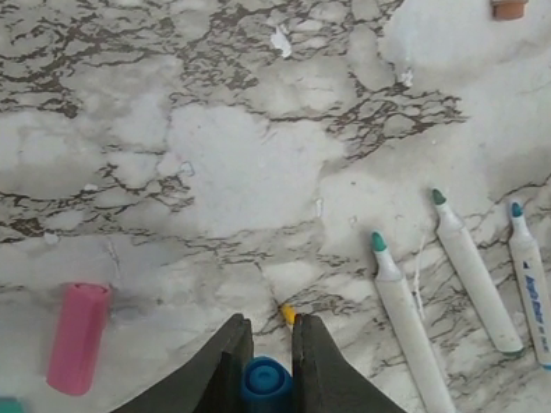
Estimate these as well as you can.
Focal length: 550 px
| depth at the spot at pixel x=140, y=138 (mm) | 161 |
| the spot at pixel x=543, y=194 distance from the spot at pixel x=140, y=138 (mm) | 201 |
| direct distance the spot at pixel x=481, y=251–the spot at pixel x=20, y=345 (mm) | 195 |
| the spot at pixel x=543, y=194 vs the spot at pixel x=95, y=402 closest | spot at pixel x=95, y=402 |
| the spot at pixel x=282, y=295 depth estimate (mm) | 196 |
| d(the spot at pixel x=282, y=295, the spot at pixel x=547, y=223) (mm) | 157 |
| lens-to-spot at pixel x=20, y=345 distance (mm) | 154 |
